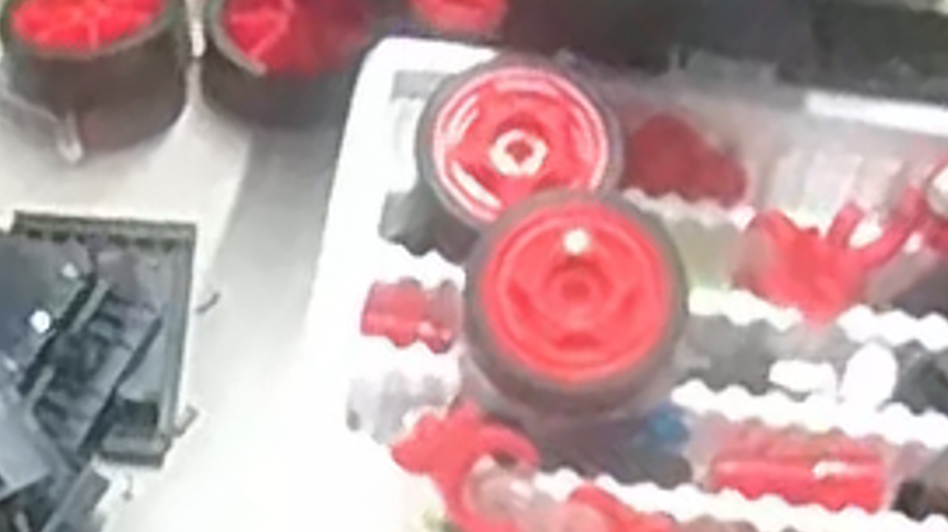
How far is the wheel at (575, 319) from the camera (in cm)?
52.2
